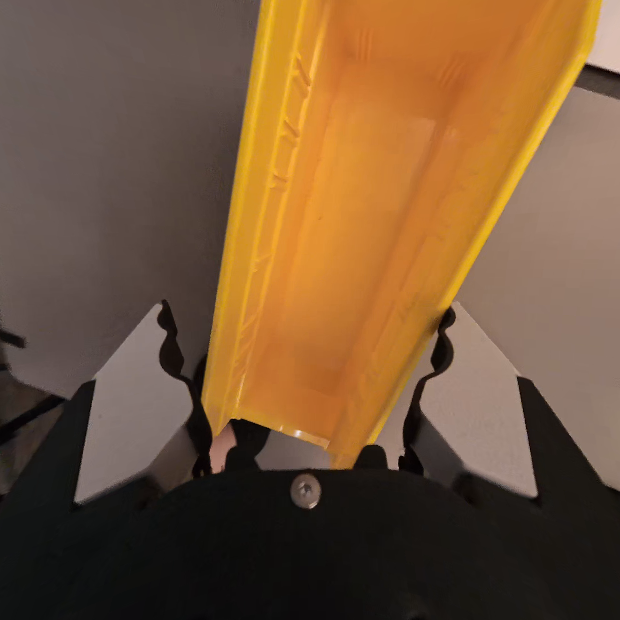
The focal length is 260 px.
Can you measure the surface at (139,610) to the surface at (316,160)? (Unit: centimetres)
It's about 21.9 cm.
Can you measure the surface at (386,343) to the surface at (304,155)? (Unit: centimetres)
It's about 13.2 cm.
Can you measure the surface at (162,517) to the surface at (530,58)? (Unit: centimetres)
It's about 19.0 cm.
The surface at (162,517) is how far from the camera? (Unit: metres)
Estimated at 0.047 m.
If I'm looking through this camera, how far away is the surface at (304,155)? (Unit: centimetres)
Roughly 16.9 cm.
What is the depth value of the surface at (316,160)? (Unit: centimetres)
19.2 cm or so.
